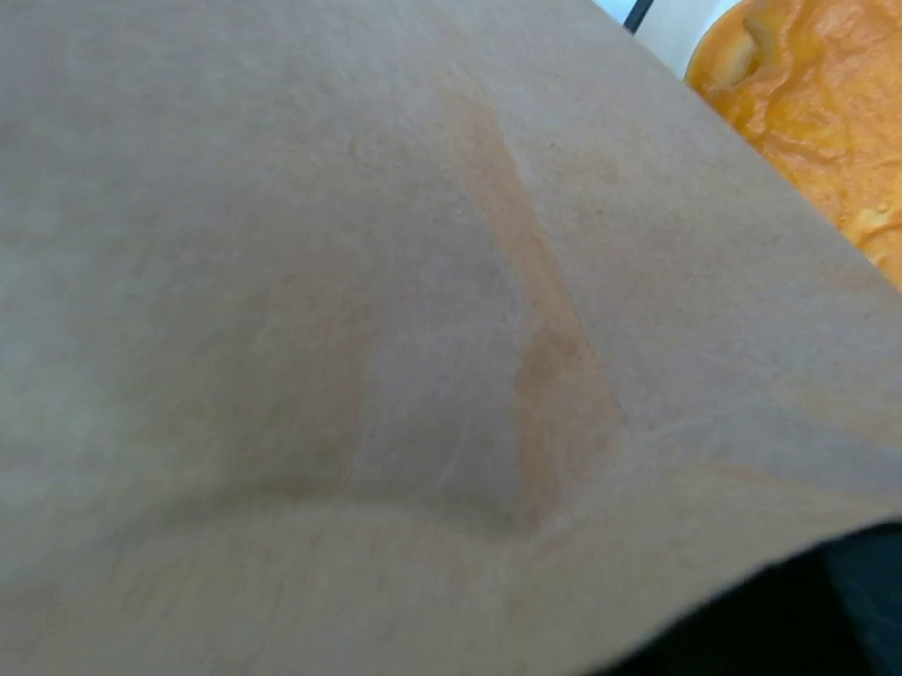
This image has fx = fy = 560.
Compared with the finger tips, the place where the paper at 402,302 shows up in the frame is higher.
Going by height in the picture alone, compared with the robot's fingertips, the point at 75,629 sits lower.
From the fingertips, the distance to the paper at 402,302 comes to 3.4 cm.
